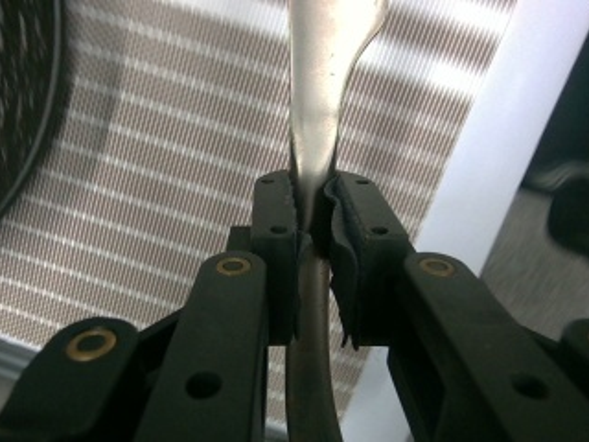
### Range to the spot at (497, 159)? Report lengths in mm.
approx. 159 millimetres

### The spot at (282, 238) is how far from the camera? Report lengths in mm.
approx. 79 millimetres

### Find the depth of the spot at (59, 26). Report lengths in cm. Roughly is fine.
approx. 13 centimetres

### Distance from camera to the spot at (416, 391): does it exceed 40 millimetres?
yes

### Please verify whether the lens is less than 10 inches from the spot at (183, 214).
yes

